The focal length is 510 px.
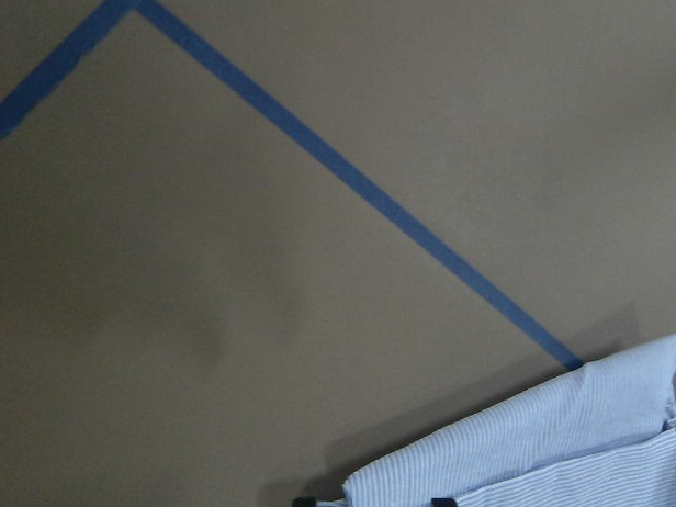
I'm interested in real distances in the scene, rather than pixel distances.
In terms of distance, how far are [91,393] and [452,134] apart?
206 millimetres

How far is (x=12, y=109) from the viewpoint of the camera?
0.622 ft

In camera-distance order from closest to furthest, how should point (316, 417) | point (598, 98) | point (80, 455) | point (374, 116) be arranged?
point (80, 455) → point (316, 417) → point (374, 116) → point (598, 98)

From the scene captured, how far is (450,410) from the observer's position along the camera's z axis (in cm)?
25.7

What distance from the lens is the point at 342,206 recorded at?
0.790ft

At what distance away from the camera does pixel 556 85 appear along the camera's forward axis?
302 mm

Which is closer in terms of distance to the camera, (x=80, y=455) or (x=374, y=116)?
(x=80, y=455)

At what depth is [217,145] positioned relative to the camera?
0.721 ft

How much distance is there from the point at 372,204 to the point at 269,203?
0.05 meters

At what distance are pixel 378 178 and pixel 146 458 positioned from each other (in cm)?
15.8

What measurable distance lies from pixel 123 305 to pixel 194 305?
0.089ft

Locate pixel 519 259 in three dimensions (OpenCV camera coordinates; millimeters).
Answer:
(99, 3, 279)

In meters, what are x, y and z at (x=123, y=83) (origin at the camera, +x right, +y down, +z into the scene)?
(-0.087, -0.069, 0.206)

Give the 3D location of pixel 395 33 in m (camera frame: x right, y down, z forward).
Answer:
(0.029, -0.112, 0.260)

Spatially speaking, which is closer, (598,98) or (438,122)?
(438,122)

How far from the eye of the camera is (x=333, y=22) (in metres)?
0.25

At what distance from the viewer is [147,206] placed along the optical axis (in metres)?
0.21

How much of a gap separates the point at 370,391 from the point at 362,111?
134mm

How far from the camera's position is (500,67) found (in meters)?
0.29

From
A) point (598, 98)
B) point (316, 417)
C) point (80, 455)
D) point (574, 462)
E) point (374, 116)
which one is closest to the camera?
point (80, 455)

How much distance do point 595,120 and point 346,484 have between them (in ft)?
0.84

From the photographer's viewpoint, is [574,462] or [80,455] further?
[574,462]

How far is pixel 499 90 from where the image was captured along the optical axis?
284mm
